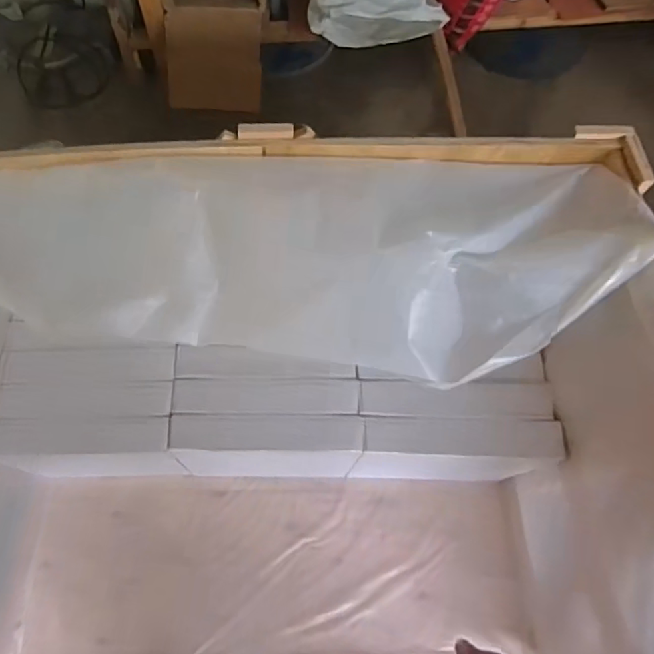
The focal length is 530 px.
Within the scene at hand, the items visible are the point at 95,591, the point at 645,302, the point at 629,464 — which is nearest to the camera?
the point at 645,302

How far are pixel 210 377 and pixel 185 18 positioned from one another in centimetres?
107.5

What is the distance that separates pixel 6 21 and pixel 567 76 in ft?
6.456

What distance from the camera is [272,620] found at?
1.141m

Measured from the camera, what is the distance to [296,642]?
1134mm

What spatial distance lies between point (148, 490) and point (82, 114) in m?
1.290

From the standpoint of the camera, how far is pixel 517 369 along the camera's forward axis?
99.7 centimetres

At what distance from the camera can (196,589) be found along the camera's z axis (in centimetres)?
115.2

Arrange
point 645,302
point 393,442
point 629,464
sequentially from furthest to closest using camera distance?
point 393,442
point 629,464
point 645,302

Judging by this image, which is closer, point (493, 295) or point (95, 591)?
point (493, 295)

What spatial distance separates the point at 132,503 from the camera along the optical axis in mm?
1153

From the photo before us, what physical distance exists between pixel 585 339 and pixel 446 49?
110.7 cm

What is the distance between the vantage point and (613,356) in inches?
32.22

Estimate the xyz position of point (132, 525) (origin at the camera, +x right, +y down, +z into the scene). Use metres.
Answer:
(-0.418, 0.406, 1.151)

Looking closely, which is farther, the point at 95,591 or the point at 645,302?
the point at 95,591

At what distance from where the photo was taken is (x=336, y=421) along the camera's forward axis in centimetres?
95.8

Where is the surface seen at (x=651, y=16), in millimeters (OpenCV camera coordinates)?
(1058, -1037, 1781)

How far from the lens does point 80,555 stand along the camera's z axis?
112.1cm

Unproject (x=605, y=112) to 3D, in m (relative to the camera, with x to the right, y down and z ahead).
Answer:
(0.932, -0.747, 1.866)

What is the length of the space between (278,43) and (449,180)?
104.4cm

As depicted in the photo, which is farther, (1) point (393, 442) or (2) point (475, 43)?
(2) point (475, 43)

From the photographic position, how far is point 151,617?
1.134m

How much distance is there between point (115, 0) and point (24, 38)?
0.495 meters
